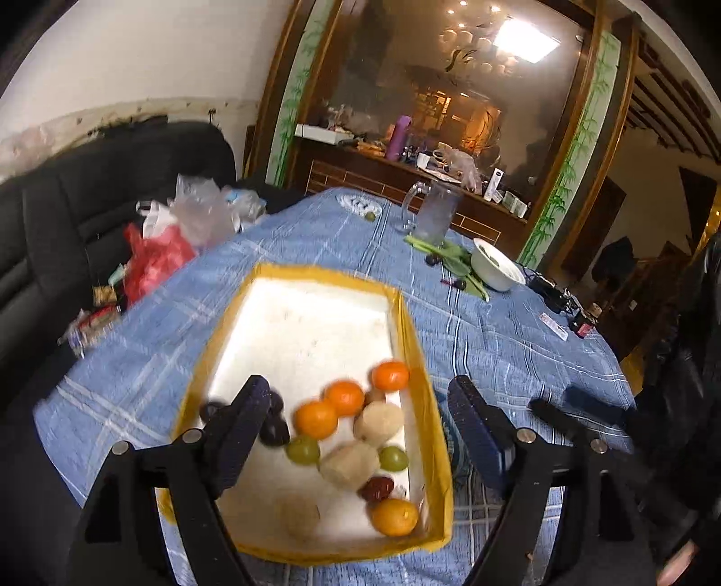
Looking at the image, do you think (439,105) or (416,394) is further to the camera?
(439,105)

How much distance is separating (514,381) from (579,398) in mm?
163

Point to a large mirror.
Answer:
(450, 90)

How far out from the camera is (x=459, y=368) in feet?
1.078

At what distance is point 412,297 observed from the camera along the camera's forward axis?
16.29 inches

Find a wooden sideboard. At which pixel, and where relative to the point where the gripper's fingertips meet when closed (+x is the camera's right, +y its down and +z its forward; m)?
(383, 176), offset (0.111, -0.613, 1.033)

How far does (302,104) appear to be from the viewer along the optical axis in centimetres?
108.3

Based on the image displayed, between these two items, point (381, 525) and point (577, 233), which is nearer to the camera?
point (381, 525)

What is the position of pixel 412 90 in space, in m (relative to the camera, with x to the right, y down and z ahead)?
(0.267, -1.058, 1.060)

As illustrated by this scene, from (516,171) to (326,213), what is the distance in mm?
1114

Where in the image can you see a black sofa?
(67,216)

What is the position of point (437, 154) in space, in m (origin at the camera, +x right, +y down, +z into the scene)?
(0.382, -0.732, 1.181)

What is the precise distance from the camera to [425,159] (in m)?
1.168

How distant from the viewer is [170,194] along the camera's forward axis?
813 millimetres

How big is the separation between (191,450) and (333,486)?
0.153 m

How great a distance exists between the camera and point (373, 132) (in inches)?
49.24

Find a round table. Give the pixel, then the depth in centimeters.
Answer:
(495,333), 40.9 centimeters

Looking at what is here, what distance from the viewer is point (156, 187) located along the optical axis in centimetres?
74.1

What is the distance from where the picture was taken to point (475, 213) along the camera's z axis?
1.144 m

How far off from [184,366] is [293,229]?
326 mm

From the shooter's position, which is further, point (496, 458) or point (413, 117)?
point (413, 117)
